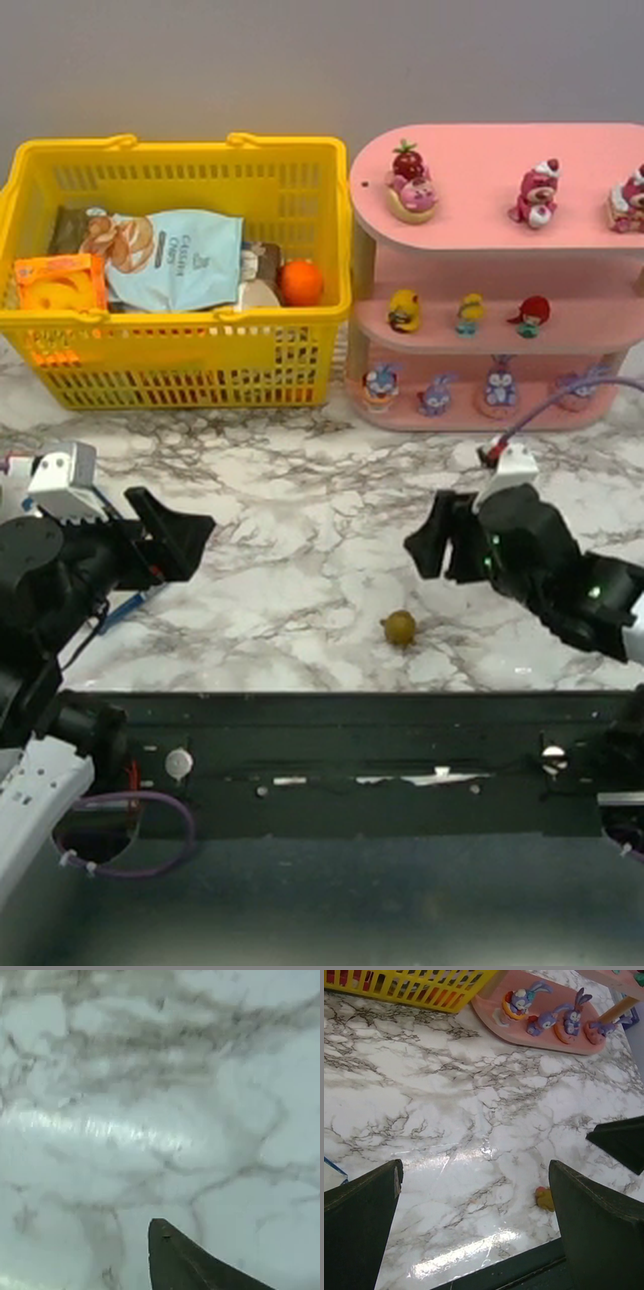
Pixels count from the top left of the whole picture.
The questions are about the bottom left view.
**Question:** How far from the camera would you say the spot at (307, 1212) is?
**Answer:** Depth: 236 millimetres.

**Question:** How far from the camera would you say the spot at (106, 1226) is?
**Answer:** Depth: 254 millimetres.

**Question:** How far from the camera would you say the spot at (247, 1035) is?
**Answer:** Depth: 257 millimetres.

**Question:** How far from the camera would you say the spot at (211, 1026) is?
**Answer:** Depth: 261 millimetres.

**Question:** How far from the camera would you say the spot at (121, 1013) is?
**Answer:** Depth: 273 millimetres.

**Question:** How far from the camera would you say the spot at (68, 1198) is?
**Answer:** Depth: 261 millimetres.

